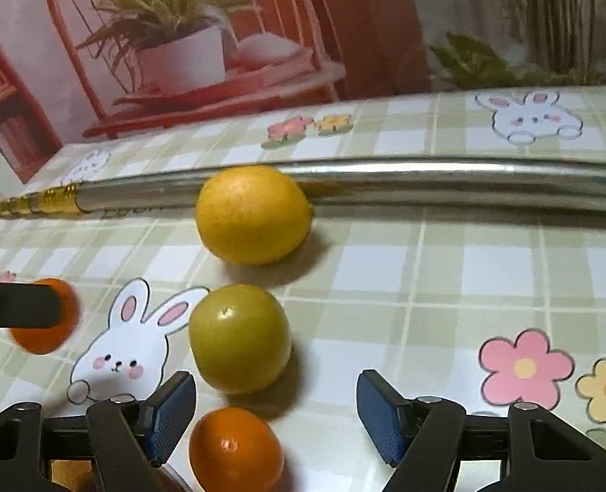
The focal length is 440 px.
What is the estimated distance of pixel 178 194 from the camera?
314mm

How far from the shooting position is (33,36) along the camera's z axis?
0.58 m

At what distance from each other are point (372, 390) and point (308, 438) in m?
0.07

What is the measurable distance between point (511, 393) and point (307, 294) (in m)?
0.12

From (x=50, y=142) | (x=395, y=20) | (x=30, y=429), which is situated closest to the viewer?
(x=30, y=429)

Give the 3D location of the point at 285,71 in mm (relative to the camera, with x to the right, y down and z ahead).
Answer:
(-22, -246, 586)

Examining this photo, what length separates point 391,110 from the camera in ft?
1.17

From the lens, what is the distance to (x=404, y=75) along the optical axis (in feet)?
1.82

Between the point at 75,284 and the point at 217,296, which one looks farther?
the point at 75,284

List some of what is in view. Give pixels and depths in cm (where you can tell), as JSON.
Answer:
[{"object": "greenish-yellow fruit", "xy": [239, 338], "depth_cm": 17.4}, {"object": "orange fruit", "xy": [44, 335]}, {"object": "steel pole", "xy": [501, 185], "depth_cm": 21.5}]

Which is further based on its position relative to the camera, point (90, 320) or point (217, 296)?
point (90, 320)

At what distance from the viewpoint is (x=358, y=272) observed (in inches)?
9.14

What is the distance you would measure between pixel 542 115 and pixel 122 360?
33.8 centimetres

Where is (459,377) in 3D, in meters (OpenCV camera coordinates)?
(0.066, 0.054, 0.171)

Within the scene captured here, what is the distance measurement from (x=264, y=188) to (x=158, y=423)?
0.16 meters

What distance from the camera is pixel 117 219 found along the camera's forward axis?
354 millimetres

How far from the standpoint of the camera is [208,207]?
0.23m

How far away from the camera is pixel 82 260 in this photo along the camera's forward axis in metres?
0.33
